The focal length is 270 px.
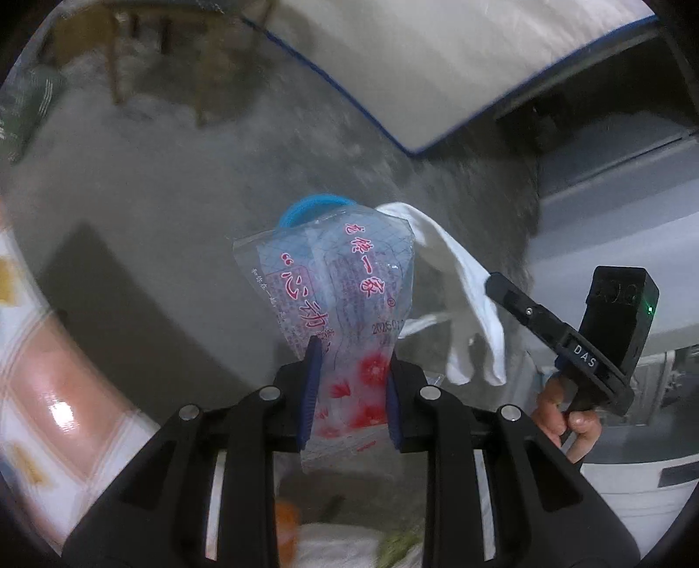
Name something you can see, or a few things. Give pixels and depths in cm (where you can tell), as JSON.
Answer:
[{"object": "tiled tabletop", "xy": [52, 393]}, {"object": "blue basket", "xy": [315, 205], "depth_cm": 50.8}, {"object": "clear plastic bag", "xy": [336, 301]}]

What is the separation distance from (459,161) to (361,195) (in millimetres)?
715

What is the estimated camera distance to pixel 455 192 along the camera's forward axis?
1.11 meters

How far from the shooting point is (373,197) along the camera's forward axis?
86.2 cm

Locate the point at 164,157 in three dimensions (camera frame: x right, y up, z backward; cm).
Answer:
(-51.5, 33.5, -55.5)

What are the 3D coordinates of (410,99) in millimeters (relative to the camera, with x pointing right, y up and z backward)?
(224, 665, -821)

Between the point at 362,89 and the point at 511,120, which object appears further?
the point at 511,120

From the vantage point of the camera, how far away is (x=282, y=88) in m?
0.78

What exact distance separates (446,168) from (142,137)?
1.22 metres

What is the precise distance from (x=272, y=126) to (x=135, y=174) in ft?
1.48

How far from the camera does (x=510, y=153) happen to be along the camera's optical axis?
166.9cm

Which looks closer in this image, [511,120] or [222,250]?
[222,250]

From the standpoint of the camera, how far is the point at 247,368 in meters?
0.58

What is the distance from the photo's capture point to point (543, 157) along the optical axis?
2306 mm

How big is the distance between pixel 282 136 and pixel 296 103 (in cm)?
18.1

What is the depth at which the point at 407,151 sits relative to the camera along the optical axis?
100.7 centimetres

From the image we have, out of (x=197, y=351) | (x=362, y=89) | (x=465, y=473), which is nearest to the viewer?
(x=465, y=473)

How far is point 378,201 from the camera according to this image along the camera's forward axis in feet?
2.85
